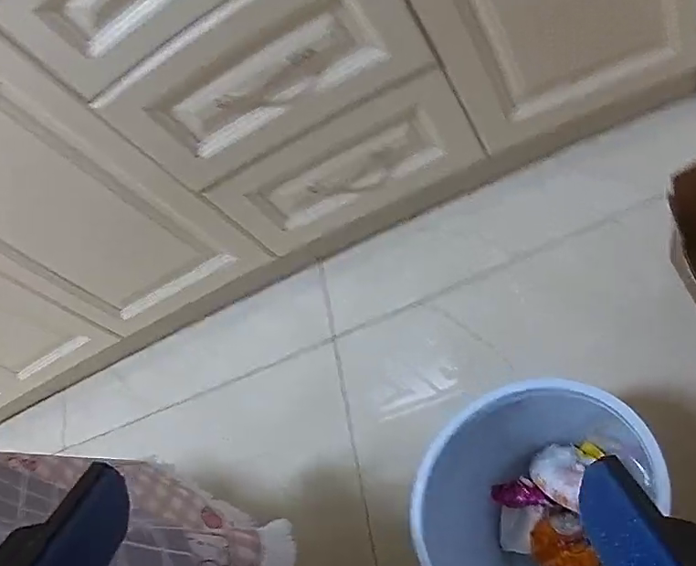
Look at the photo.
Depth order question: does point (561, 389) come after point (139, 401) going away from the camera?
Nope
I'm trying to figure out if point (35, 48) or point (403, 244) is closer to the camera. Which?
point (35, 48)
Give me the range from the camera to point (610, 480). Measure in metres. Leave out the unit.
0.098
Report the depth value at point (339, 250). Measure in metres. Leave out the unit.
1.042
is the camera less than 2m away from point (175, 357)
Yep
